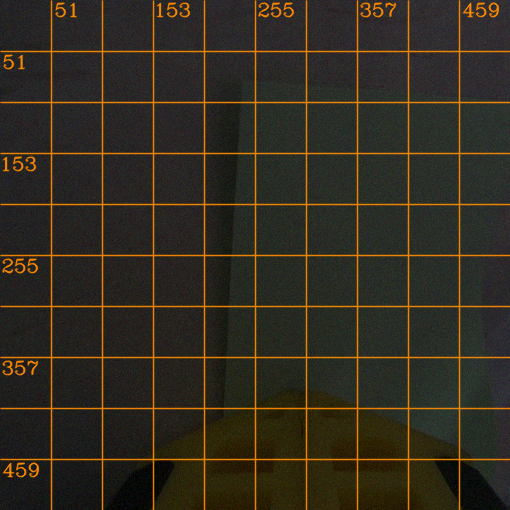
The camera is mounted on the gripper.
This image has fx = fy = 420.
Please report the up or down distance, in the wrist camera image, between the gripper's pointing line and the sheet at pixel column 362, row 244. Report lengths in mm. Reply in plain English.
In the gripper's own frame, the sheet at pixel column 362, row 244's up/down displacement from the approach line is 36 millimetres up.
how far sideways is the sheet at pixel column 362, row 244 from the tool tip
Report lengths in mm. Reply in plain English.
Seen from the wrist camera, the sheet at pixel column 362, row 244 is offset from the fingertips by 13 millimetres to the right.
